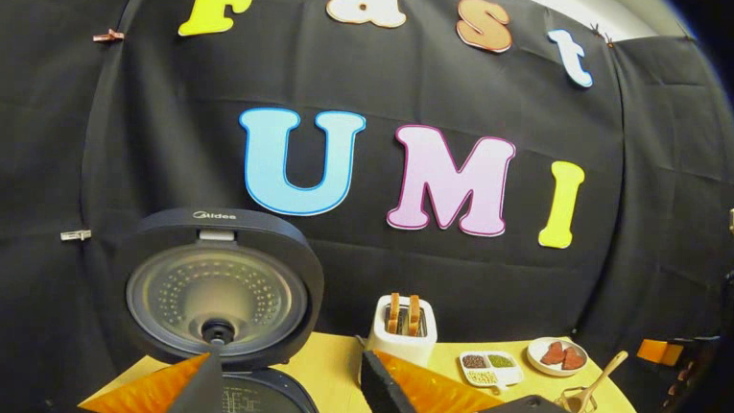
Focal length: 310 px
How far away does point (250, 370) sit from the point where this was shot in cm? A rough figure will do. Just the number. 34
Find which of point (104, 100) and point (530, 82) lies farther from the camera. point (530, 82)
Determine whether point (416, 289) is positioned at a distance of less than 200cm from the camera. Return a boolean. true
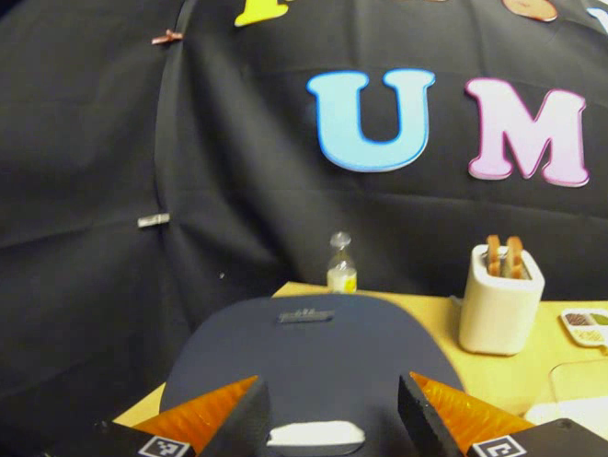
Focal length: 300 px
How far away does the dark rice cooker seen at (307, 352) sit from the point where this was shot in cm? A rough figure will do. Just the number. 20
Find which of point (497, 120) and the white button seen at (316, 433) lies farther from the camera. point (497, 120)
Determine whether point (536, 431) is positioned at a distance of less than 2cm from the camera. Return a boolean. false
